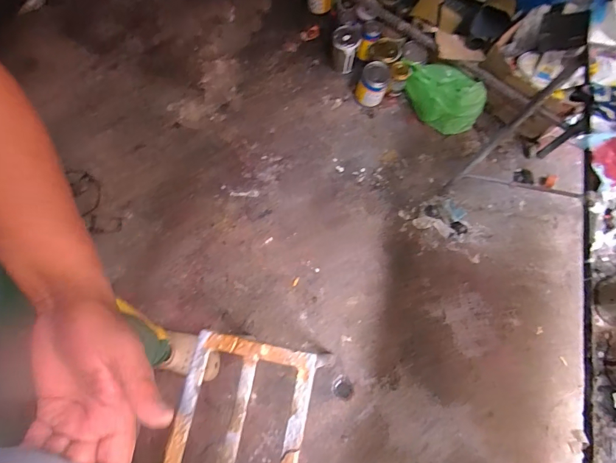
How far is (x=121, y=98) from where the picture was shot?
143.9 centimetres

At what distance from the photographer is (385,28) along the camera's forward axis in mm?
1370

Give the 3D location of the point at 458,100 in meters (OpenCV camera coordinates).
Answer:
(0.517, -0.448, 1.274)

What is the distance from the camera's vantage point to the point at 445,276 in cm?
122.9

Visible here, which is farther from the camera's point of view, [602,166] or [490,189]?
[490,189]

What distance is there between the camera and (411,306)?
1210 millimetres

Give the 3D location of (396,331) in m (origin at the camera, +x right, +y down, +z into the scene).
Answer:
(0.284, 0.321, 1.190)

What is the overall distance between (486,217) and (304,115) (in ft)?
2.495

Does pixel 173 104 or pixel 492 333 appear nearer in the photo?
pixel 492 333

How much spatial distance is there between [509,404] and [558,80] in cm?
92.4

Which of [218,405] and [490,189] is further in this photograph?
[490,189]

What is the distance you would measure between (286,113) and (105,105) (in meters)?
0.700

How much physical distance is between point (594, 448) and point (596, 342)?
141 millimetres

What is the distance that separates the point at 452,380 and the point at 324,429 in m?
0.422

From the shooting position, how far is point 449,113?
4.367 feet

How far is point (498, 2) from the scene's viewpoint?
4.257 ft

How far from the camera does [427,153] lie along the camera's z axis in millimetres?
1385

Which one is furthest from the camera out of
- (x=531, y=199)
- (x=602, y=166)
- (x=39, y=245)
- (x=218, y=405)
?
(x=531, y=199)

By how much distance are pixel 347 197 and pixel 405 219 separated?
0.213 m

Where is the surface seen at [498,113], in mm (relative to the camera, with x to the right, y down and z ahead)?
(688, -428, 1344)

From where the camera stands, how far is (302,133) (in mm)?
1388

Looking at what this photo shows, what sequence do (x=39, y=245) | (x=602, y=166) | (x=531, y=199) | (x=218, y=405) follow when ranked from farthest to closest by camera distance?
1. (x=531, y=199)
2. (x=218, y=405)
3. (x=602, y=166)
4. (x=39, y=245)

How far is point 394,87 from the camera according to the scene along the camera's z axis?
1413mm
